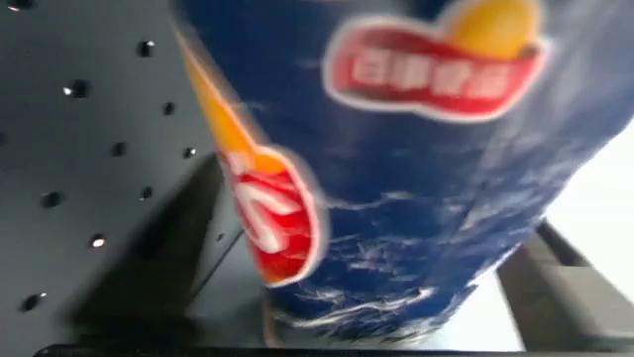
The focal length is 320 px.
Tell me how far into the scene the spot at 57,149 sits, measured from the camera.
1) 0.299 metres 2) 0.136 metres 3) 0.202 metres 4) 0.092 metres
4)
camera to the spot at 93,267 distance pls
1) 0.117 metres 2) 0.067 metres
1)
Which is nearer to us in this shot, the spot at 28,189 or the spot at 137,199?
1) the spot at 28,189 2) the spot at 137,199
1)
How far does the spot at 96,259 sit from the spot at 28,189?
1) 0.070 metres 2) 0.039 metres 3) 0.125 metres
2)
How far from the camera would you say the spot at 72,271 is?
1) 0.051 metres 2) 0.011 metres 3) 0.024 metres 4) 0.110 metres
4)
